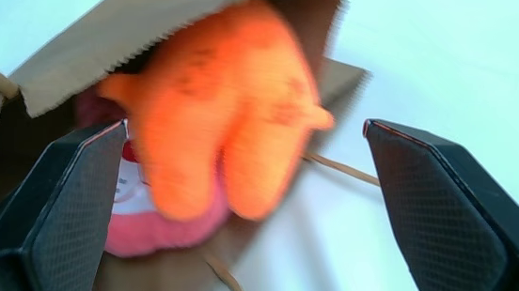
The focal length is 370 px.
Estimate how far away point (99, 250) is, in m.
0.08
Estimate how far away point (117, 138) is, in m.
0.10
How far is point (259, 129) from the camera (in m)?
0.16
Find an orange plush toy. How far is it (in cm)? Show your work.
Pixel: (226, 91)
Edge pixels: (141, 163), (312, 77)
Size in the image = sqrt((312 - 141)^2 + (163 - 77)^2) = 191 px
Physical size: about 8.6 cm
Distance from the camera = focal length * physical size / size in the image = 370 * 8.6 / 191 = 16.7 cm
